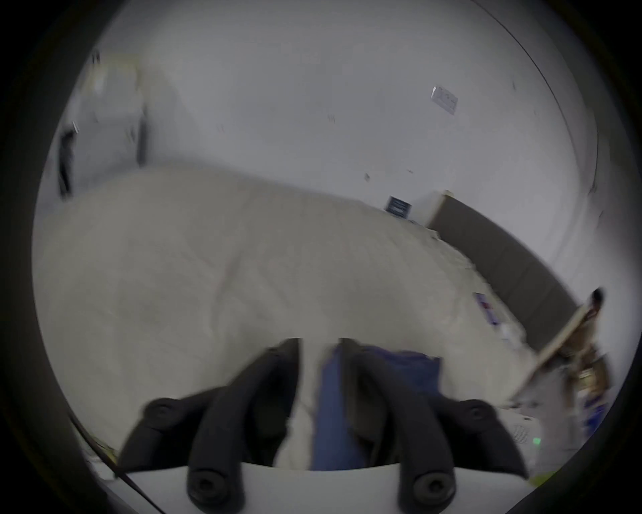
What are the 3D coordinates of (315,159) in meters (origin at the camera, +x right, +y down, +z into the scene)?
(-0.038, -0.587, 1.036)

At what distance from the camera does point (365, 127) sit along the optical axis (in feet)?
3.086

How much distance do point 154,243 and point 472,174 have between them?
6.147 feet

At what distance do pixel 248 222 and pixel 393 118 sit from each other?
107.4 centimetres

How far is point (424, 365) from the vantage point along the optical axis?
24.9 centimetres

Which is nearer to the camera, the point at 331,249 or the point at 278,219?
the point at 331,249

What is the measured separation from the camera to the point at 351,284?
427 millimetres

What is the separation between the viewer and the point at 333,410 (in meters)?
0.184

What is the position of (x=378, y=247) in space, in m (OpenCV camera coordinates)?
(0.198, -0.035, 0.641)

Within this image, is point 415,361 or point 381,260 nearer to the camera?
point 415,361

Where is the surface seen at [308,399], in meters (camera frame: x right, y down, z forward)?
(-0.017, 0.181, 0.198)

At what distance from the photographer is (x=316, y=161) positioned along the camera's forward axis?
3.415 ft

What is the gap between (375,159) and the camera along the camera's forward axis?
105.7cm

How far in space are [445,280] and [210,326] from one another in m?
0.737

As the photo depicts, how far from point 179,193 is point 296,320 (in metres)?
0.608

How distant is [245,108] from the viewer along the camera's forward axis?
818 millimetres

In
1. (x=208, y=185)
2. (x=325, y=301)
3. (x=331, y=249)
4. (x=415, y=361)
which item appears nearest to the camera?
(x=415, y=361)

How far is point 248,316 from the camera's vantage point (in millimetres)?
270

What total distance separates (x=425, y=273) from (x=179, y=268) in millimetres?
700

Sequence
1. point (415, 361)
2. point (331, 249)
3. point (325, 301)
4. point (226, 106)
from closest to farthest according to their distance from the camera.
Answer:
point (415, 361)
point (325, 301)
point (331, 249)
point (226, 106)

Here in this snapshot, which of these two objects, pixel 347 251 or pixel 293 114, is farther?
pixel 293 114

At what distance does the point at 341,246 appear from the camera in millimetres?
560

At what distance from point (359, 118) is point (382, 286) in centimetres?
100.2
